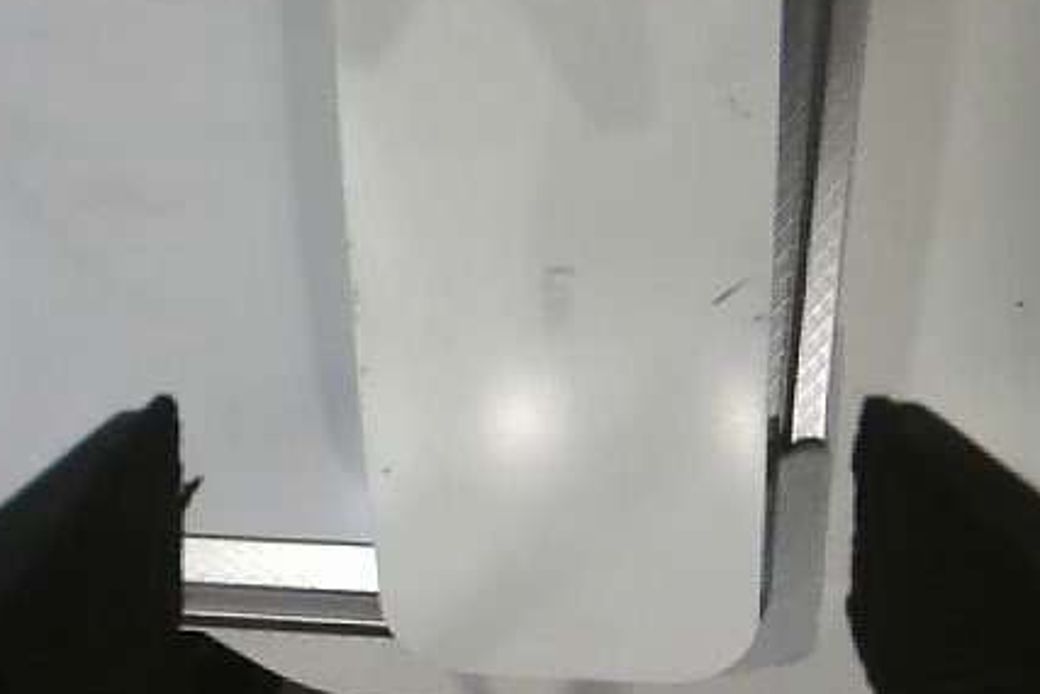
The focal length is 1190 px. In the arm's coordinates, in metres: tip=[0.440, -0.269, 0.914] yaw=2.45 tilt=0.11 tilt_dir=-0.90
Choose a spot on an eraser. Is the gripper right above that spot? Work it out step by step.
Eraser: pixel (561, 269)
Spot straight below the gripper: (546, 254)
Gap right in the picture: about 0.002 m
Gap up in the picture: about -0.002 m
Picture right, in the arm's axes = (cos(yaw), sin(yaw)) = (cos(2.45), sin(2.45)) = (-0.770, 0.638)
Picture up, in the arm's axes = (-sin(yaw), cos(yaw)) = (-0.638, -0.770)
Move = gap right * picture right + gap up * picture up = 0.002 * (-0.770, 0.638) + (-0.002) * (-0.638, -0.770) = (0.000, 0.003) m
Target = tip + move = (0.440, -0.269) + (0.000, 0.003) = (0.440, -0.266) m
Distance to move = sqrt(0.000^2 + 0.003^2) = 0.003 m
Lined up (within 0.02 m)? 0.003 < 0.02, so yes
